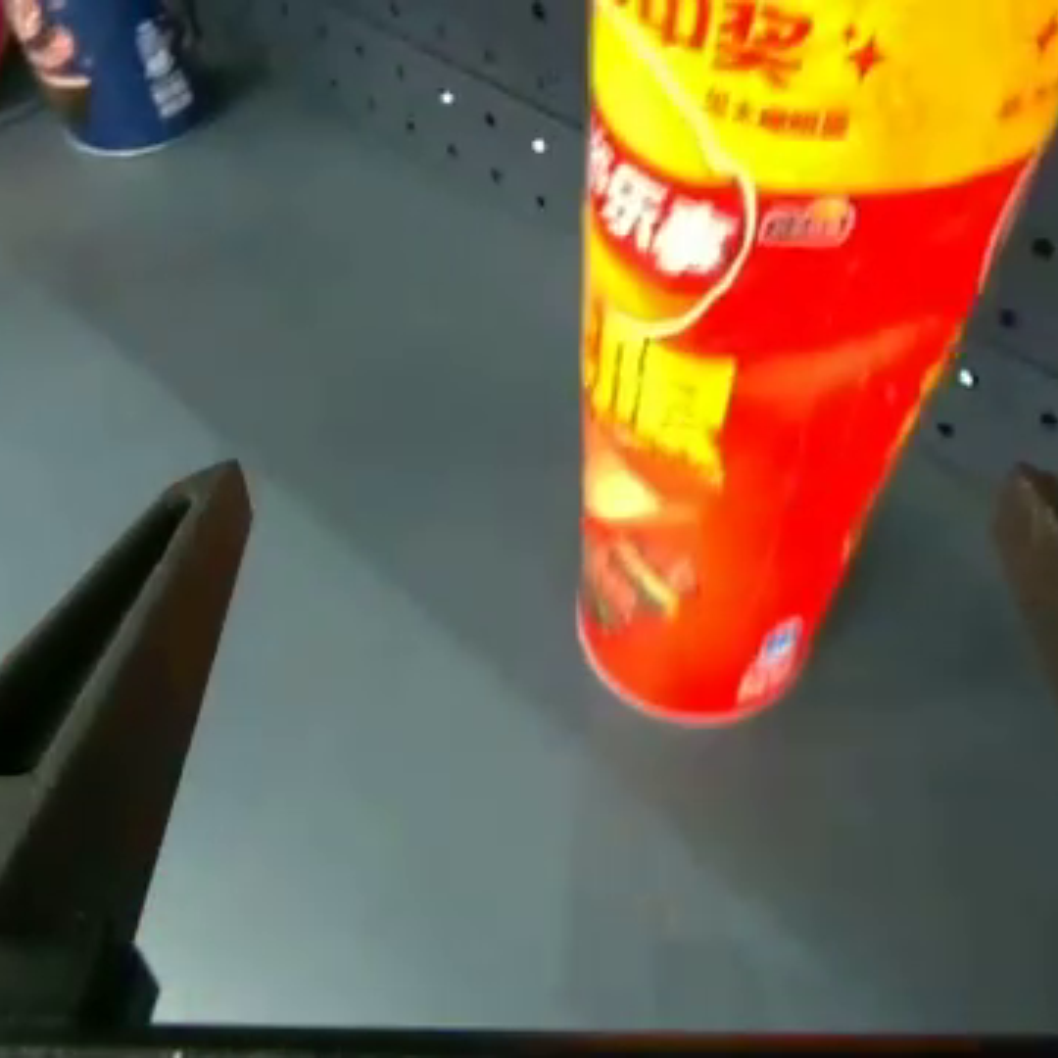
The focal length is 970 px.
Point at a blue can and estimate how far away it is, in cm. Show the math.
Pixel: (104, 45)
Edge pixels: (36, 77), (192, 77)
Size in pixels = 192 - 36 = 156 px
Physical size ≈ 6.0 cm
Depth = focal length · physical size / size in pixels = 970 · 6.0 / 156 = 37.3 cm
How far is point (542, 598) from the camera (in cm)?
29.3
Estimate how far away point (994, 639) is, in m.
0.28
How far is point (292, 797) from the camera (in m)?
0.26
